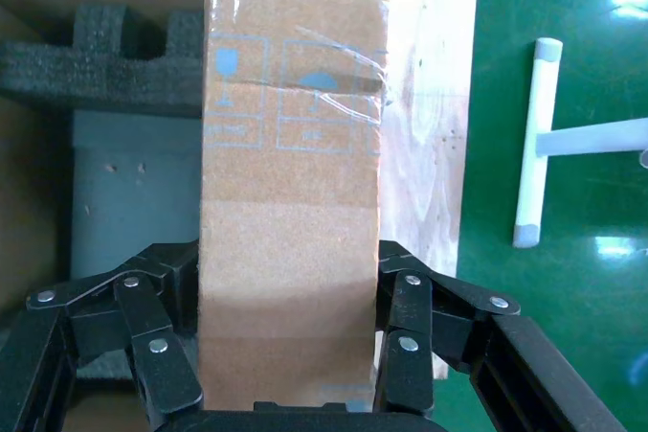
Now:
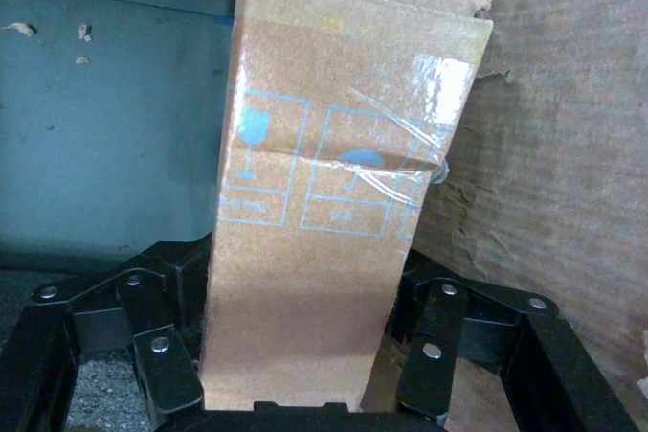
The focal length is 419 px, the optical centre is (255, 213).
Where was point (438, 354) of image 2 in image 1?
on the gripper
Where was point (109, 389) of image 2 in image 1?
hidden
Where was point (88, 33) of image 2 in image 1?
[143, 168]
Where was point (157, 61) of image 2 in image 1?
[180, 180]
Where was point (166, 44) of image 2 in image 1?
[184, 171]
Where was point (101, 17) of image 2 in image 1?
[150, 160]
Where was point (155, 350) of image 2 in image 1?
on the gripper
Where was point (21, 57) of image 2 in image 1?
[108, 183]
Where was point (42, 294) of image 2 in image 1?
on the gripper
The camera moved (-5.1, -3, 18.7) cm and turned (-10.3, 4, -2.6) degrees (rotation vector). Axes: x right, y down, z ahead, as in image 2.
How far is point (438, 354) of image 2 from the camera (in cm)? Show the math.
In image 1: it moves with the camera, so can't triangulate
Estimated depth ≈ 8.8 cm
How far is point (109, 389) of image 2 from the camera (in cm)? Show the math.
In image 1: hidden, so can't triangulate
Estimated depth ≈ 20.8 cm
